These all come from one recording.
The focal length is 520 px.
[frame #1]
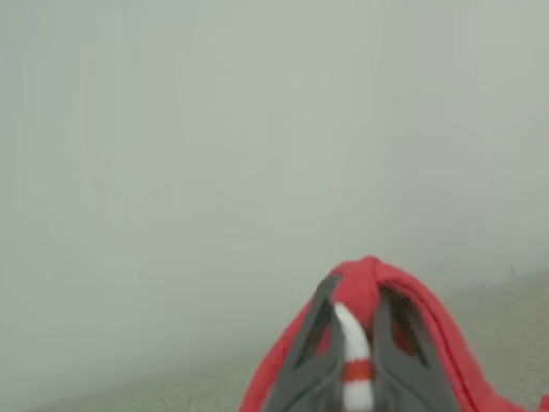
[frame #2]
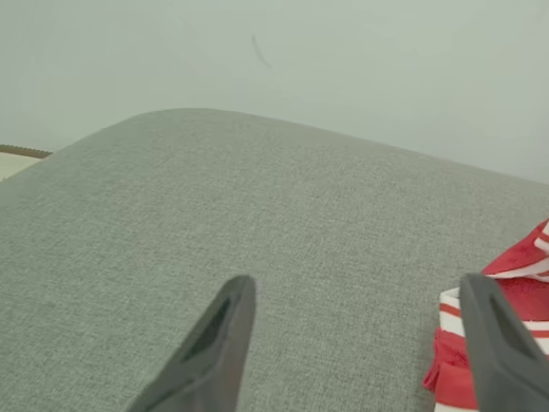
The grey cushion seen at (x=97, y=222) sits 30.2cm from the camera.
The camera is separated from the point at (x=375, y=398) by 20.0cm.
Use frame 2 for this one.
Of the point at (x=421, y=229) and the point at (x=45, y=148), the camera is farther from the point at (x=45, y=148).
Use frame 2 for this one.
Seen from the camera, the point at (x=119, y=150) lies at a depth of 39.7cm.
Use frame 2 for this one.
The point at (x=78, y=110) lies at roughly 72.8cm from the camera.
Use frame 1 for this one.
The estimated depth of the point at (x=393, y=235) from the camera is 49.4cm.
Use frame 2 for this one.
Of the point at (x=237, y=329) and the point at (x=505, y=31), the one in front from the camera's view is the point at (x=237, y=329).
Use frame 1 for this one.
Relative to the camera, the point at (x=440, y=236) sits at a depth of 50.3cm.
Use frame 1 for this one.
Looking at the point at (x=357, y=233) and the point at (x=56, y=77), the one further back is the point at (x=357, y=233).
